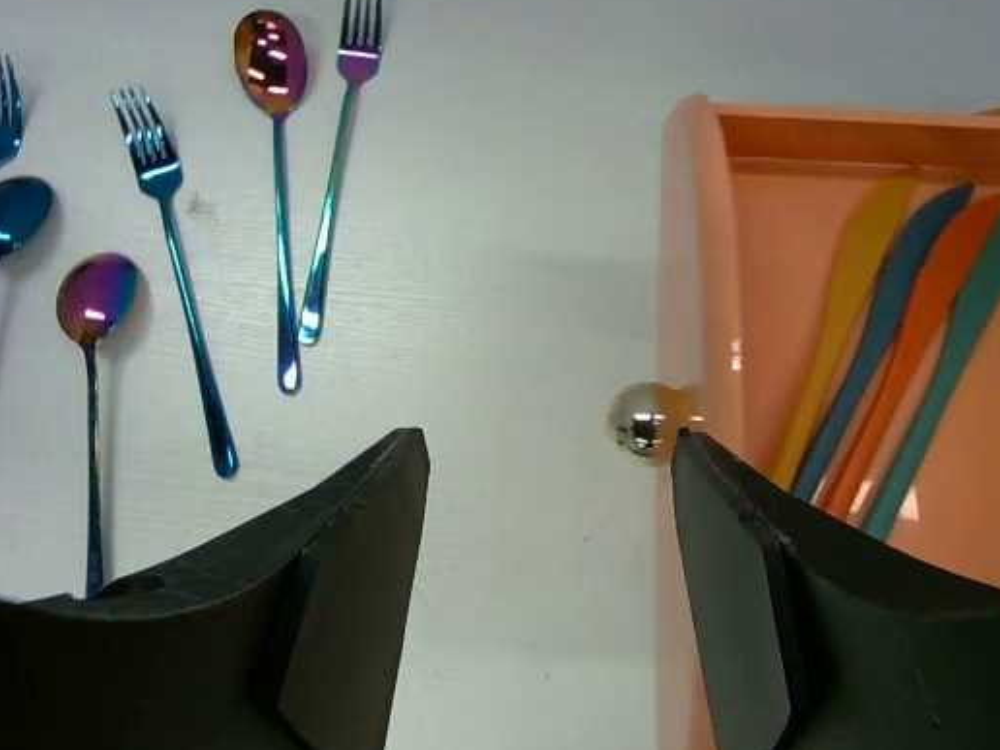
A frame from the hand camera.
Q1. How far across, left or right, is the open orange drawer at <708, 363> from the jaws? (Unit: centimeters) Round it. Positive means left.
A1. -4

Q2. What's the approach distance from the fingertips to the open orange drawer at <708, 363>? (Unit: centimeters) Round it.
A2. 2

